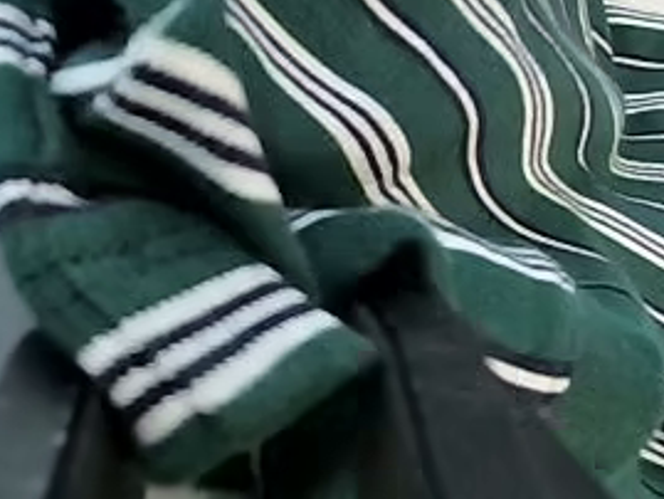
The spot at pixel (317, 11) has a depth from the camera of 12.4 cm.
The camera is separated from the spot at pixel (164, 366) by 7.0 cm.
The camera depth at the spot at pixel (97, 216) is 7.4 cm.
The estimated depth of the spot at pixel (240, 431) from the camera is 7.1 cm.
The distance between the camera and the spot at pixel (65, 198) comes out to 7.5 cm.
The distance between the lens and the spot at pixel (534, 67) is 17.2 cm.
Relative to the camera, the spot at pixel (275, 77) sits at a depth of 11.8 cm.
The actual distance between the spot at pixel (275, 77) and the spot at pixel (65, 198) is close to 5.2 cm.
